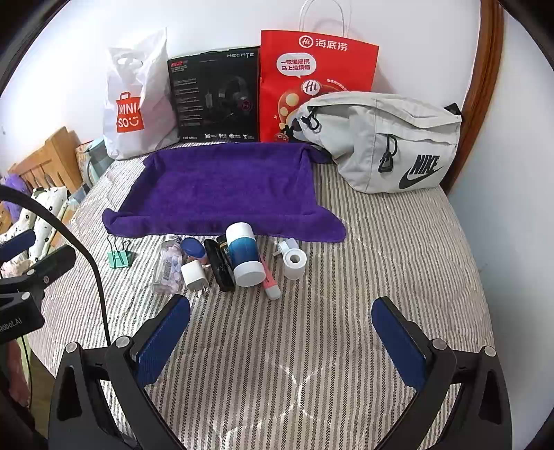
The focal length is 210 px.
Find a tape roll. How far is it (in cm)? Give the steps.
Pixel: (295, 260)
Endpoints: (295, 248), (295, 279)
Apparent size = 279 - 248 = 31 px
Actual size ≈ 3.9 cm
Depth = focal length × actual size / apparent size = 210 × 3.9 / 31 = 26.4 cm
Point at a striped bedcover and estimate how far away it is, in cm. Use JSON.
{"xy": [298, 371], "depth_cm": 19.8}
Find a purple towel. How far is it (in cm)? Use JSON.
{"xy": [200, 189], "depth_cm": 36.2}
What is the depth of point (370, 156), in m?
0.312
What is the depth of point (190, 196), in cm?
35.2
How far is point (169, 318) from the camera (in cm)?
8.1
